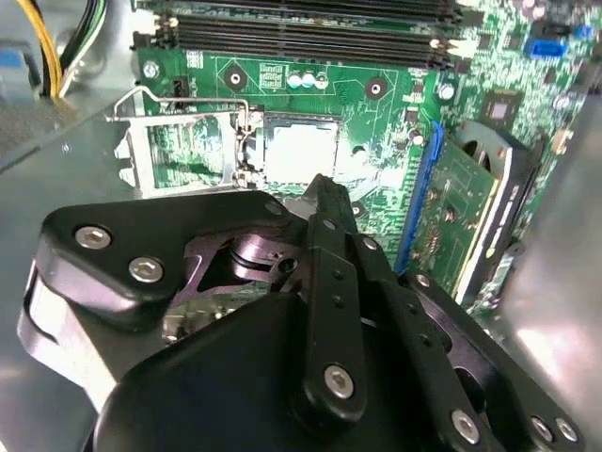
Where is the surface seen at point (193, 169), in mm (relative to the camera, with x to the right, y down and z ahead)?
(-64, -33, 222)

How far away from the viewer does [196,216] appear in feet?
0.31

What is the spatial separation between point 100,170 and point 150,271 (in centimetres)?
12.5

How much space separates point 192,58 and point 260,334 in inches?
6.51

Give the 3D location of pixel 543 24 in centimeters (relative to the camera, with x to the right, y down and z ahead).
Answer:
(12.1, -9.9, 18.3)

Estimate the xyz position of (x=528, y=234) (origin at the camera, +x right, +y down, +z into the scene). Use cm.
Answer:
(15.4, 0.7, 25.0)

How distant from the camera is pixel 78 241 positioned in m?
0.07

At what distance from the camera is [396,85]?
7.89 inches

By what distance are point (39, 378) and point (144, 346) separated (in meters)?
0.10

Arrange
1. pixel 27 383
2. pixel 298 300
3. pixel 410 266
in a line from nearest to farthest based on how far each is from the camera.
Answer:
pixel 298 300 → pixel 27 383 → pixel 410 266

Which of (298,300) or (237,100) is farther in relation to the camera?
(237,100)

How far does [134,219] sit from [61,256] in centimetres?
1.8

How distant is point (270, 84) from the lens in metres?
0.20

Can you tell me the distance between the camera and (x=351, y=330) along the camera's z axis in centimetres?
7.6

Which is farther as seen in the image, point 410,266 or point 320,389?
point 410,266

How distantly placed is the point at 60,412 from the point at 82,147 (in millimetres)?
109

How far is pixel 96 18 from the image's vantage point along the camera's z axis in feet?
0.56

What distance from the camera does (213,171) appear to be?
0.733 ft

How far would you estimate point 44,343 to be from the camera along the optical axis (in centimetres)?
7.9

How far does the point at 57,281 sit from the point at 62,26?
181mm

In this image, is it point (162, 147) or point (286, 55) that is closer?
point (286, 55)

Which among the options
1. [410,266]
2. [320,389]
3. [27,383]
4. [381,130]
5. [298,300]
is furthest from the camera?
[410,266]

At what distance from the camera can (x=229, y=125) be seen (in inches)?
7.98
